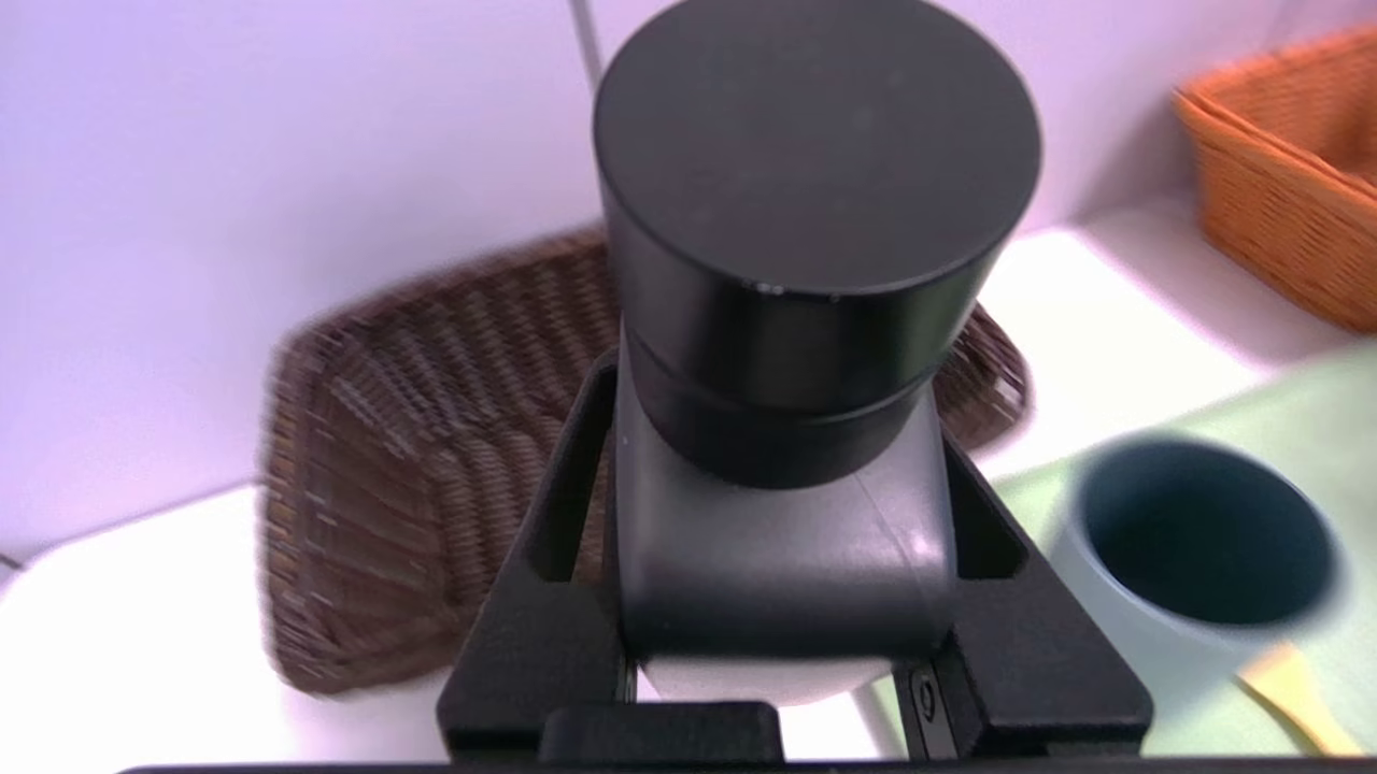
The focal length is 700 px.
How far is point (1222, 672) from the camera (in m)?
0.20
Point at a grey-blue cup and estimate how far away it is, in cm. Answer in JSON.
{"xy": [1192, 560], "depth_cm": 25.0}
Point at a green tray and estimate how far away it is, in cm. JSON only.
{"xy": [1303, 423], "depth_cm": 33.6}
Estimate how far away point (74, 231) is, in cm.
29.0
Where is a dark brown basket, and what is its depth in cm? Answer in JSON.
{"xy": [427, 380], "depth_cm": 37.0}
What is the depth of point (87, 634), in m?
0.36
